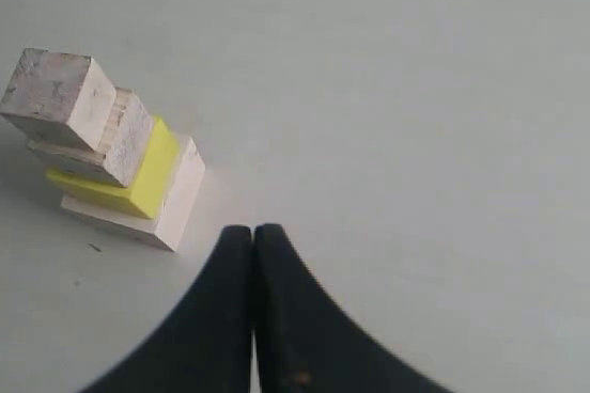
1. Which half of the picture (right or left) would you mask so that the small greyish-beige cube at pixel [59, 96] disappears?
left
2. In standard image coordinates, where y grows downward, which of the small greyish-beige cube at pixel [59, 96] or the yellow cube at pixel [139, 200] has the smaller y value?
the small greyish-beige cube
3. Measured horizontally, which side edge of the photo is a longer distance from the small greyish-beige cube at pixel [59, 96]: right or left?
right
